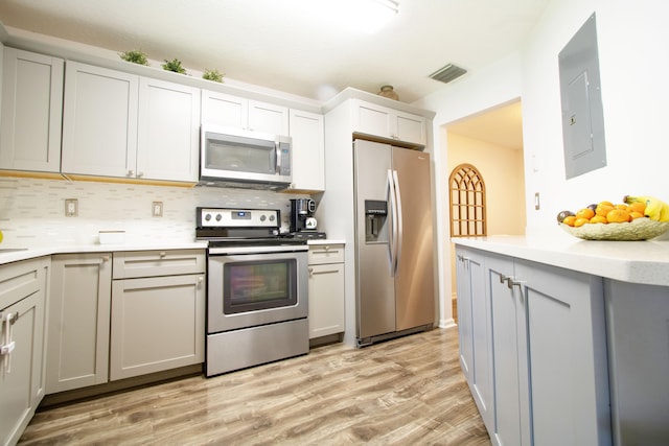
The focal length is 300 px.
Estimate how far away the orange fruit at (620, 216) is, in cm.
96.0
